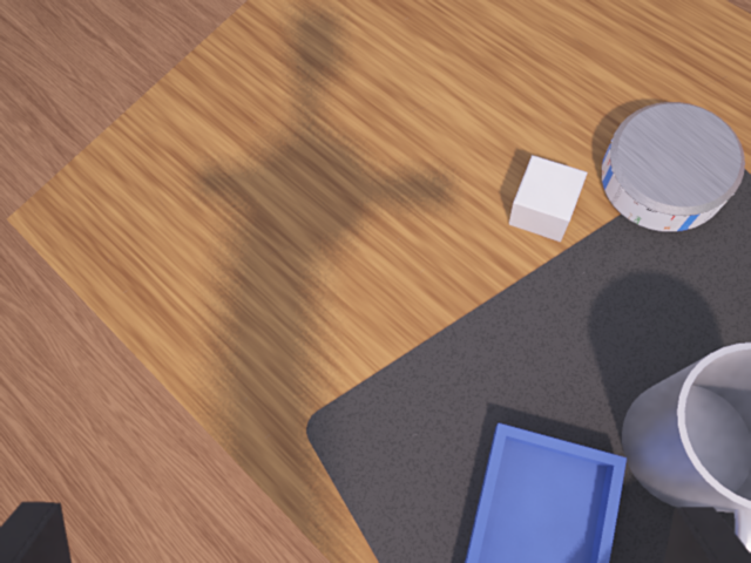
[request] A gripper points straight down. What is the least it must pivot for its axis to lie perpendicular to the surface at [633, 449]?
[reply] approximately 90 degrees
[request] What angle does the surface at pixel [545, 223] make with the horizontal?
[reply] approximately 90 degrees
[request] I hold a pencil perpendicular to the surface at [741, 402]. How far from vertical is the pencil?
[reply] approximately 90 degrees
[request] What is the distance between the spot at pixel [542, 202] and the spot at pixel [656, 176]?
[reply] approximately 0.076 meters
